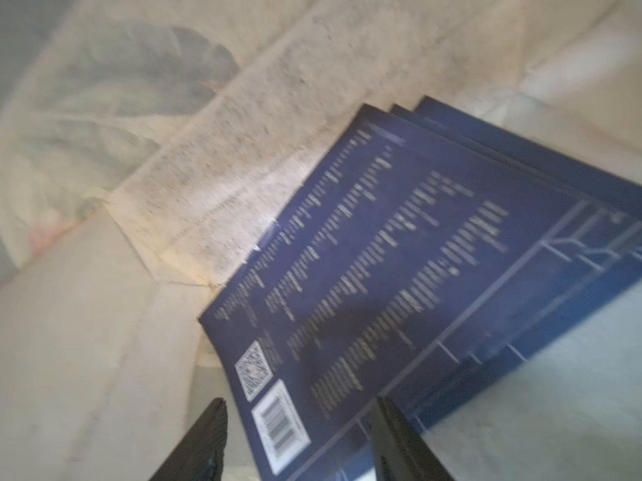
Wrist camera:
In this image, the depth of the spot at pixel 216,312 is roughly 181 mm.
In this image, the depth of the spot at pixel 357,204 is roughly 146 mm.
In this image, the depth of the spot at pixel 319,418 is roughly 130 mm.
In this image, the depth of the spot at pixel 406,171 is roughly 137 mm.
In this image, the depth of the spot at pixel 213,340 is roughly 176 mm.
